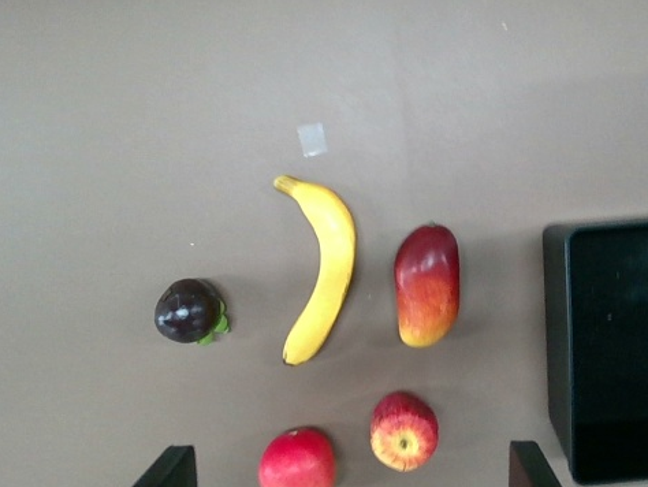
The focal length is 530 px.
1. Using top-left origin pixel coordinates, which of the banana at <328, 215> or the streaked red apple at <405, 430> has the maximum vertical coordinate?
The streaked red apple
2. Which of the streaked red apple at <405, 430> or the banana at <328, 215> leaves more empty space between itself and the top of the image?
The streaked red apple
